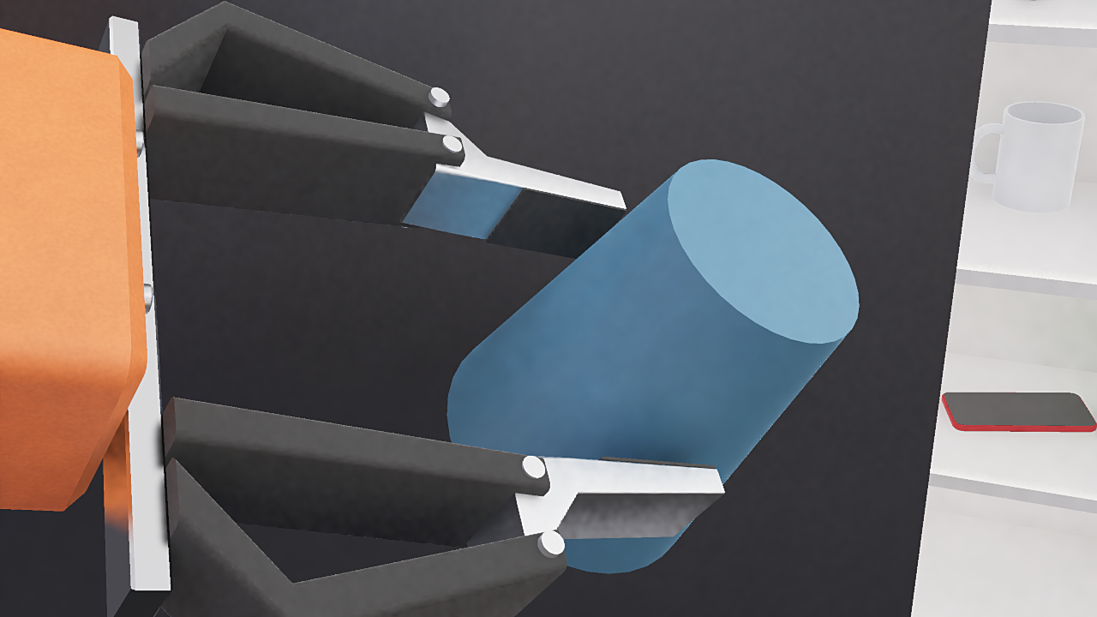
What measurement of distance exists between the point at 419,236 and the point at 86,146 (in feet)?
0.920

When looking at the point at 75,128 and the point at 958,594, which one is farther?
the point at 958,594

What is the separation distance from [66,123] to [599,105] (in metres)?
0.303

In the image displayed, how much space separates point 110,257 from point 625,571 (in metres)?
0.147

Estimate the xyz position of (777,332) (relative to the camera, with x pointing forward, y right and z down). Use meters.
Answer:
(0.236, 0.044, 0.005)

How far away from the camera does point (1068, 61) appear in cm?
134.4

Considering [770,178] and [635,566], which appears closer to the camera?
[635,566]

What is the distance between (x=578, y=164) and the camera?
49.0 centimetres

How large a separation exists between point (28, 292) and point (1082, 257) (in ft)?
3.943

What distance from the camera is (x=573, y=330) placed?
25.8cm

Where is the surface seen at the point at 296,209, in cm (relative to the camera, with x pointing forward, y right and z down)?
(26.2, -5.4, -2.1)

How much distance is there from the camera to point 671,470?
24.3cm

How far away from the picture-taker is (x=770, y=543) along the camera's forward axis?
0.618 m

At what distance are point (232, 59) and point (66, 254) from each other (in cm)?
8.8

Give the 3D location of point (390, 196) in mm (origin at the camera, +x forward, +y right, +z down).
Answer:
(268, -35, -24)

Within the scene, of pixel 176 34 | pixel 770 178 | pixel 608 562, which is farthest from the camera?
pixel 770 178

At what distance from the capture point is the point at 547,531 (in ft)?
0.697

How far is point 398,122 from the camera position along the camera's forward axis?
0.275 m

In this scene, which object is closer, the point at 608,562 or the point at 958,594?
the point at 608,562

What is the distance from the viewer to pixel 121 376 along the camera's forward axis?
0.180 m

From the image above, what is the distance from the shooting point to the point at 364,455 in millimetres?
203

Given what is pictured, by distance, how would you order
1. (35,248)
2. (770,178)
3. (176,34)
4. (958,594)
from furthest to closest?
(958,594) → (770,178) → (176,34) → (35,248)

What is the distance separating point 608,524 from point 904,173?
356mm
